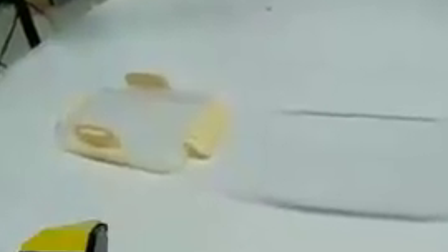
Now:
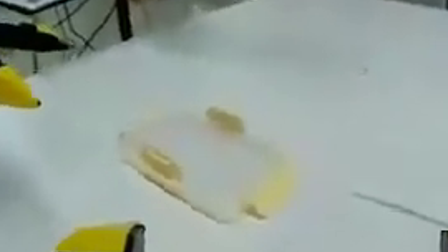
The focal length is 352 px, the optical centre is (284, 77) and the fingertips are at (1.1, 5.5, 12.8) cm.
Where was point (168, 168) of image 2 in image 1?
[105, 139]
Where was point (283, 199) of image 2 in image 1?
[222, 136]
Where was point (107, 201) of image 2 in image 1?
[57, 191]
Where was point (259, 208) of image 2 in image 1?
[201, 149]
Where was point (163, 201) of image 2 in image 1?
[109, 172]
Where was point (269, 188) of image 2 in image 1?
[206, 129]
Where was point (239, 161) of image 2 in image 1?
[171, 115]
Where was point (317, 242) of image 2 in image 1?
[265, 163]
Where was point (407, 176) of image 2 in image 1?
[335, 86]
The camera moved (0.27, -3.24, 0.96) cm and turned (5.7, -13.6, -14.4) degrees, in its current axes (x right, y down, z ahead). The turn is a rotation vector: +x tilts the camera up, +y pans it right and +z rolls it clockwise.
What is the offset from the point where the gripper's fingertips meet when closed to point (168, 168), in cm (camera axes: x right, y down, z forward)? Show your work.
Same point in image 1: (105, 139)
Lens distortion: too large to triangulate
Depth by eye ≈ 29.8 cm
Right of the camera ≈ -10.5 cm
Down from the camera ≈ 8.3 cm
From the fingertips = (right, down, depth) - fingertips = (-10.5, 8.3, 29.8) - (1.1, 5.5, 12.8) = (-11.6, 2.8, 17.0) cm
Between the fingers? no
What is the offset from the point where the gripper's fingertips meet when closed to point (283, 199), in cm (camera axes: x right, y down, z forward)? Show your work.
Same point in image 1: (222, 136)
Lens distortion: too large to triangulate
Depth by eye ≈ 30.3 cm
Right of the camera ≈ -0.1 cm
Down from the camera ≈ 11.1 cm
From the fingertips = (right, down, depth) - fingertips = (-0.1, 11.1, 30.3) - (1.1, 5.5, 12.8) = (-1.2, 5.6, 17.5) cm
Between the fingers? no
